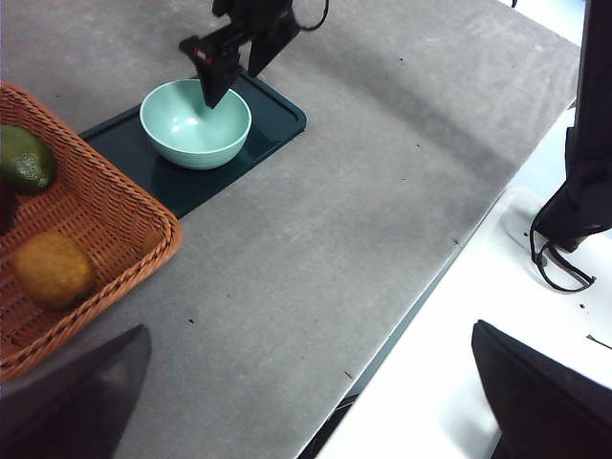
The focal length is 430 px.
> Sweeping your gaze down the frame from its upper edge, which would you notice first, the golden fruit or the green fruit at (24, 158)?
The green fruit
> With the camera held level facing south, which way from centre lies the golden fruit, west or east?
East
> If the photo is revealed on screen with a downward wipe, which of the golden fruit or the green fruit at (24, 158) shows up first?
The green fruit
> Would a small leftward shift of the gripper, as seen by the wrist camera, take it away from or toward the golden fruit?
Toward
